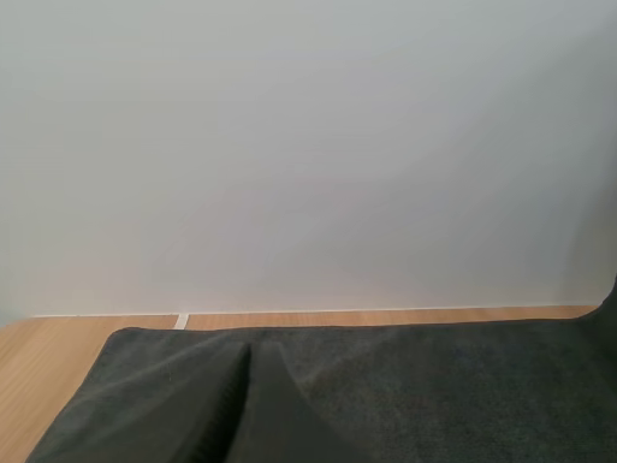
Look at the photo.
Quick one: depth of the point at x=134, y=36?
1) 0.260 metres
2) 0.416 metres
2)
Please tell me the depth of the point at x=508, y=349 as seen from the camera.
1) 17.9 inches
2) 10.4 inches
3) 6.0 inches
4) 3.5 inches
1)
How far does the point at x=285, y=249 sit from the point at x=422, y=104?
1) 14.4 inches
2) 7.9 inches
2)
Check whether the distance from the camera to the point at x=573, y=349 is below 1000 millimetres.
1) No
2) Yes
2)
